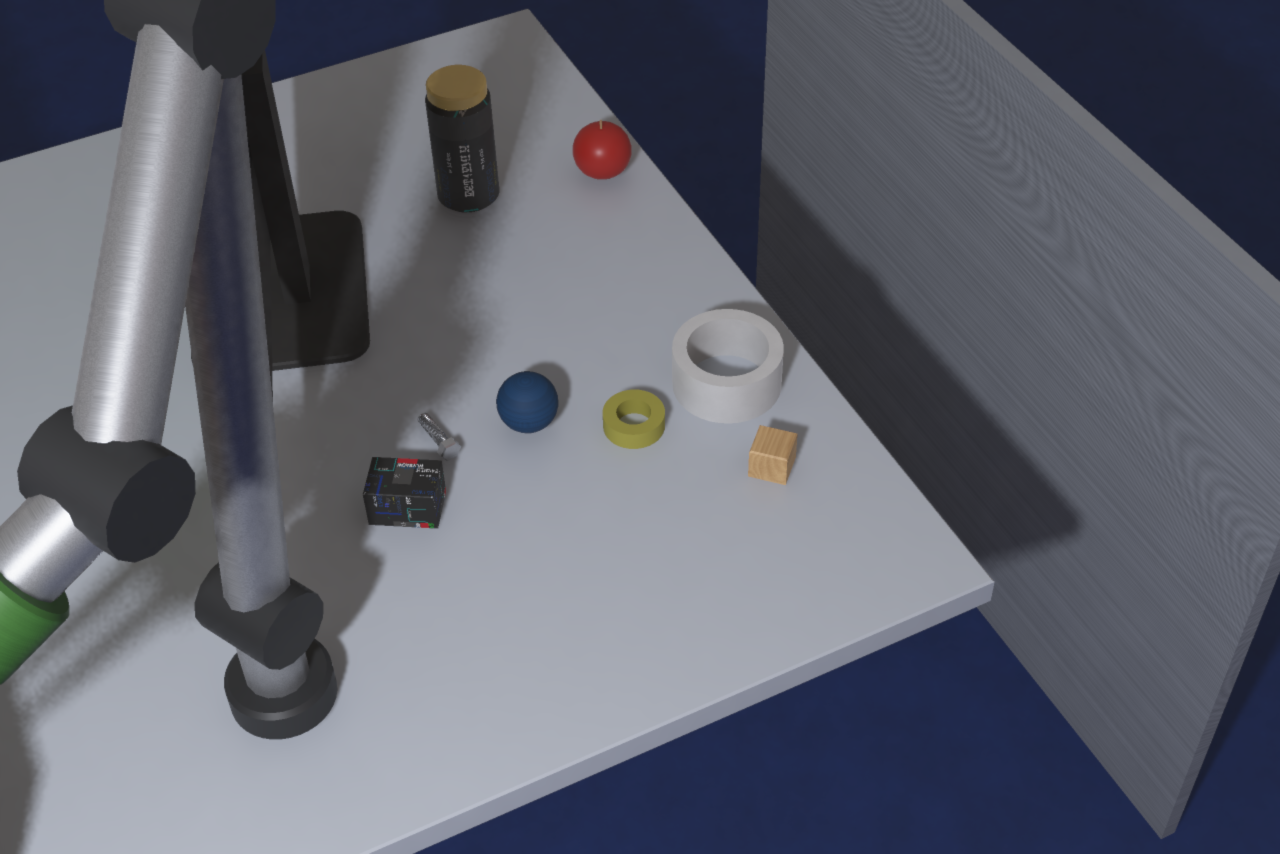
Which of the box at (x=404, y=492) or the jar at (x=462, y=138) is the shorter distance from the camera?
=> box
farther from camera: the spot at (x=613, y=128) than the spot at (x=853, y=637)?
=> yes
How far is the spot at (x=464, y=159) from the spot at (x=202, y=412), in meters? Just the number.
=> 0.65
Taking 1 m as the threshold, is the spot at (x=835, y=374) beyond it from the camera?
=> yes
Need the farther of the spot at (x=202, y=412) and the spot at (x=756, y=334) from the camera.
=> spot at (x=756, y=334)
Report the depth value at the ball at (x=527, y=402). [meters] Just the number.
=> 1.56
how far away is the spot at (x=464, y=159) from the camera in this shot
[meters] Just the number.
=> 1.76
